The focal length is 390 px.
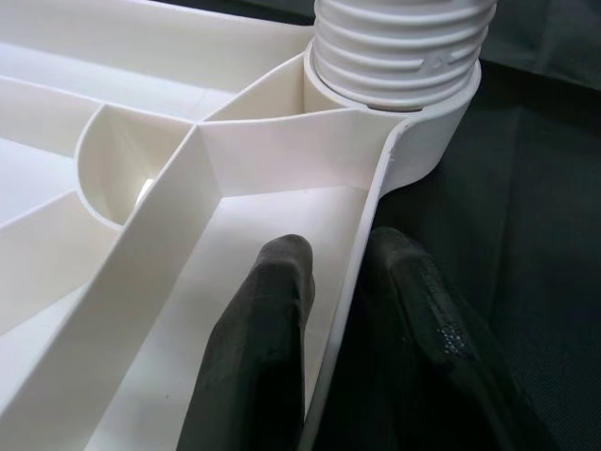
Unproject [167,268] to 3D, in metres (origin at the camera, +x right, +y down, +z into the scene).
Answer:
(-0.047, 0.015, 0.136)

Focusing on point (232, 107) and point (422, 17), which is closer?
point (422, 17)

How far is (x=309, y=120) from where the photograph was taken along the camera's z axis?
0.418 feet

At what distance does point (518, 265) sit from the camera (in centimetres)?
14.1

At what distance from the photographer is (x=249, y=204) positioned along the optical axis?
0.535 feet

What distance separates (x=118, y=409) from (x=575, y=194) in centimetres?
18.8

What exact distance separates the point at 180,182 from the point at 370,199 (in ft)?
0.231

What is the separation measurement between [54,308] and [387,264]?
12.7cm

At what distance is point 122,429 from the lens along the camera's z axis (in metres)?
0.113

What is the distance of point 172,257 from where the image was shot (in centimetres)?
13.9

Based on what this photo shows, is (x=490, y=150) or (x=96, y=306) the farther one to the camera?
(x=490, y=150)

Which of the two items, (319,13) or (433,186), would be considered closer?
(319,13)

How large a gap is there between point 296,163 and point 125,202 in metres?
0.071

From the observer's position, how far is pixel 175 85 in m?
0.220

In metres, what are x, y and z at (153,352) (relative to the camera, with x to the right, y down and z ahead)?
(-0.048, 0.041, 0.126)

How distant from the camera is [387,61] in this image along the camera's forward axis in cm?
11.3

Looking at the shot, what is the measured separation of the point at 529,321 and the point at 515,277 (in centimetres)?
1.7

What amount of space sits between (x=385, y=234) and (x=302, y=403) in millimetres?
39

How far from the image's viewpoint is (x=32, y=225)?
0.413 feet

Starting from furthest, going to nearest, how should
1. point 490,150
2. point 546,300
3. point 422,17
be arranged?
point 490,150 > point 546,300 > point 422,17

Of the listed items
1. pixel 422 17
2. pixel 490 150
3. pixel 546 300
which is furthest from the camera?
pixel 490 150

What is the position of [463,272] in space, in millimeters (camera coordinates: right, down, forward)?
(60, 17, 141)

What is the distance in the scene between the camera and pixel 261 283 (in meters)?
0.070
